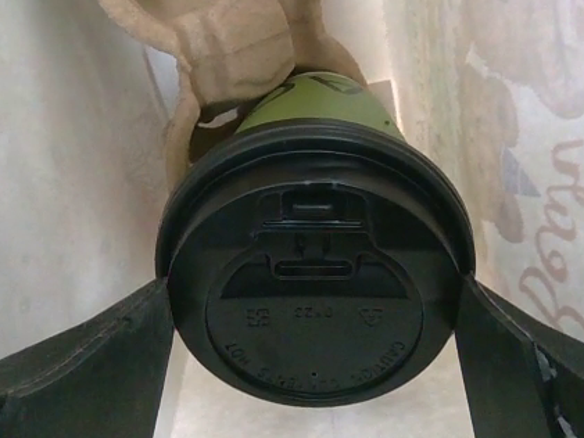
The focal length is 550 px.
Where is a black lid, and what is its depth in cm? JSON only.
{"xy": [314, 252], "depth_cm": 13.3}
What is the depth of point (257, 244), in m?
0.131
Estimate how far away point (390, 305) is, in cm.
14.1
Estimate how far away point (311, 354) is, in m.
0.150
